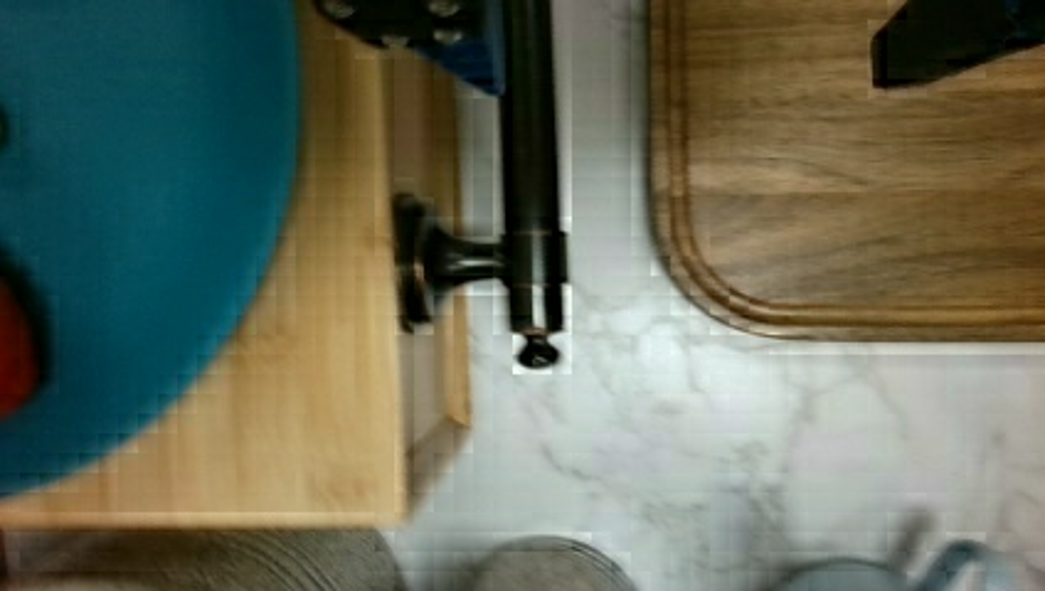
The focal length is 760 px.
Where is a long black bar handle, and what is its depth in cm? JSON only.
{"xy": [536, 237], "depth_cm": 26.8}
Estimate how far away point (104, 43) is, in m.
0.23
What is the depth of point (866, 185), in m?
0.33
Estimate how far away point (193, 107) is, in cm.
23.3
